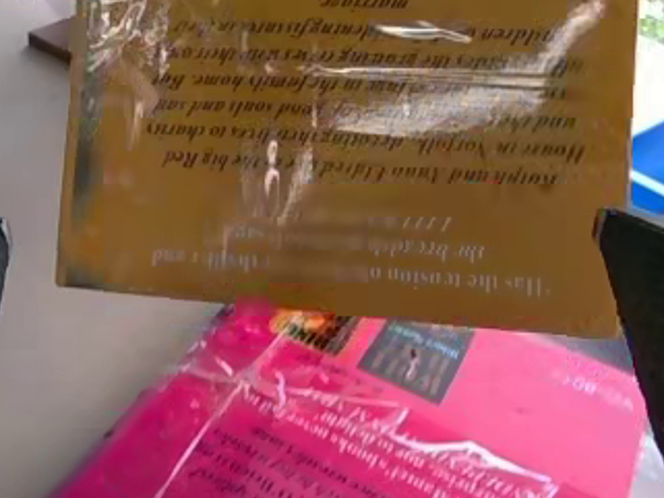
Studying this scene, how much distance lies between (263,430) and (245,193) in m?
0.081

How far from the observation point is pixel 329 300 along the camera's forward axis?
0.210 metres

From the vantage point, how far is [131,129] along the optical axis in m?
0.207

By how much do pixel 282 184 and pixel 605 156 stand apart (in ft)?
0.249

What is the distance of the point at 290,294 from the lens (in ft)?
0.691

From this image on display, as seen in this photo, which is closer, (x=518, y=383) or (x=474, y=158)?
(x=474, y=158)

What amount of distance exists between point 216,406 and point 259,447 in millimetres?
18

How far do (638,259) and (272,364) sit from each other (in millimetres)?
185

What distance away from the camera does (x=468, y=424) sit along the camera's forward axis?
0.274 m

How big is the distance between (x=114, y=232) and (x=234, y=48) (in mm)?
58

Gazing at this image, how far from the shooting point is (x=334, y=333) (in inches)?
11.63

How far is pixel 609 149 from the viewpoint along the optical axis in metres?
0.197

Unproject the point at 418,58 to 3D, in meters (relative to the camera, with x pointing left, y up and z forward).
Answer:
(-0.021, 0.046, 0.199)

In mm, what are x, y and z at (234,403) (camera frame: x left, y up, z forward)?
(30, -47, 255)

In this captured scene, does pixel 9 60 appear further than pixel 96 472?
Yes

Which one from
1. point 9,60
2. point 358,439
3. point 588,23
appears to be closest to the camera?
point 588,23

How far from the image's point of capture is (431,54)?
198mm

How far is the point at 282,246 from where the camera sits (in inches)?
8.18

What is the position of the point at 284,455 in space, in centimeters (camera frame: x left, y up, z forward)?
(1.5, -6.0, 24.6)

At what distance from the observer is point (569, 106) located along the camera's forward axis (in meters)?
0.196

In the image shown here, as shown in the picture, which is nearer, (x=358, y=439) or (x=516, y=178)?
(x=516, y=178)

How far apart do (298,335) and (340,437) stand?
44 mm

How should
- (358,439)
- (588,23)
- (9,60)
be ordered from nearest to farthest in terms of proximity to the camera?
(588,23), (358,439), (9,60)
